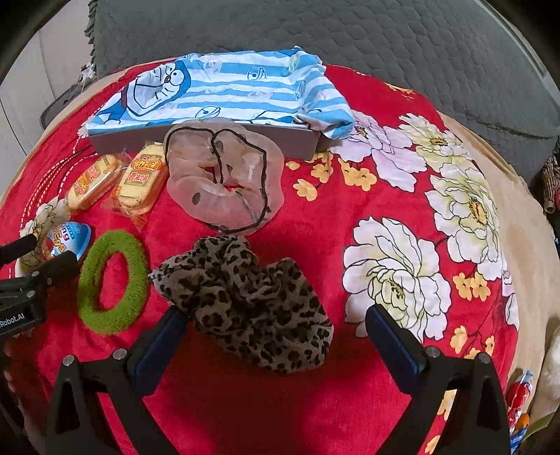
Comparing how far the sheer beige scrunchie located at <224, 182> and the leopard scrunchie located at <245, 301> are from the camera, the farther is the sheer beige scrunchie.
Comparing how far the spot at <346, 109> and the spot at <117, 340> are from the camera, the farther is the spot at <346, 109>.
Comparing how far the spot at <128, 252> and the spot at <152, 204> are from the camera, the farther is the spot at <152, 204>.
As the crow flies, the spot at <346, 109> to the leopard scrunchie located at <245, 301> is 7.3 in.
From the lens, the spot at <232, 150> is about 6.0 in away.
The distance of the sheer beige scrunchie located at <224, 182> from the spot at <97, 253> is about 4.9 in.
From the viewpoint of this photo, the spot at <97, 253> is 5.1 in away.
